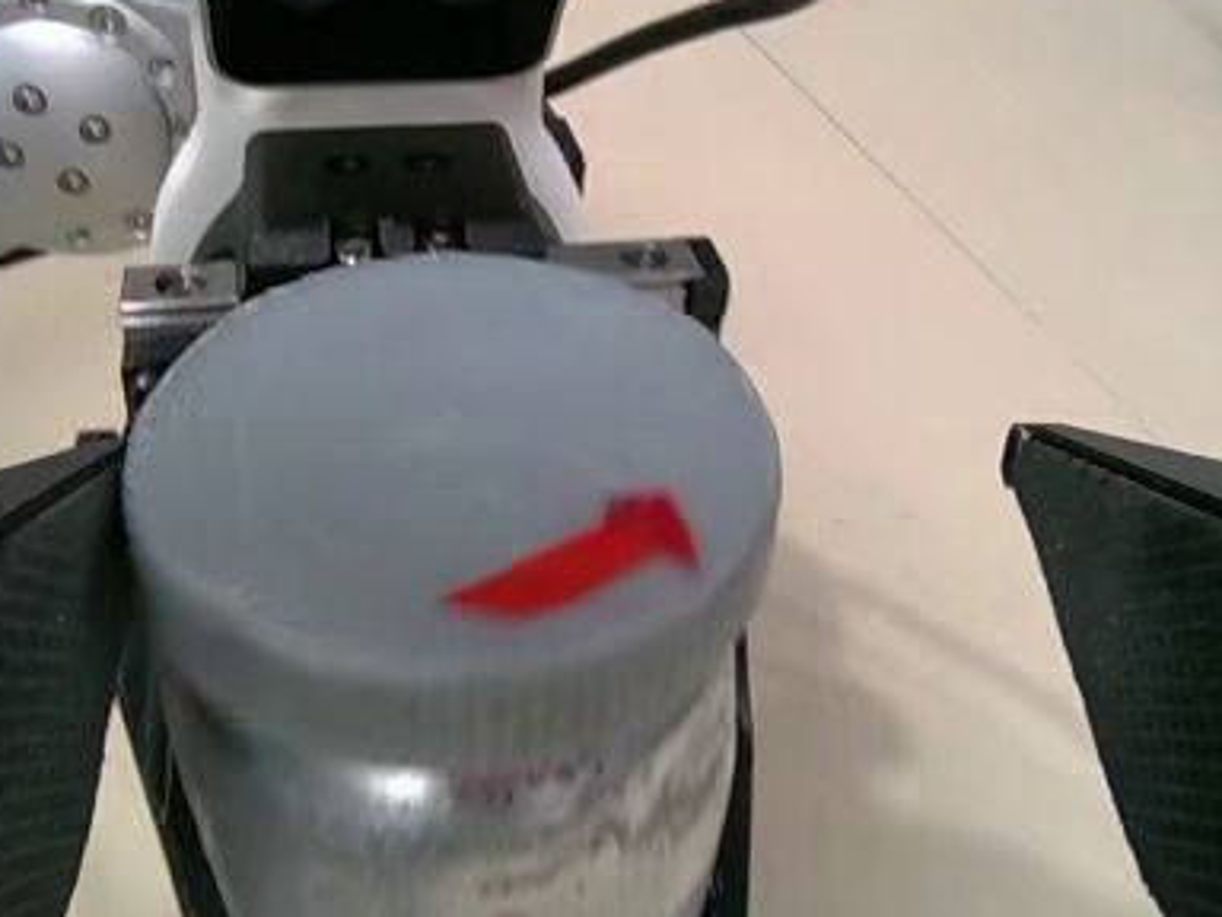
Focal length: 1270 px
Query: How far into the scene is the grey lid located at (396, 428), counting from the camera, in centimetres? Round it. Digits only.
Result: 9
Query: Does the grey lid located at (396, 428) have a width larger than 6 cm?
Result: No
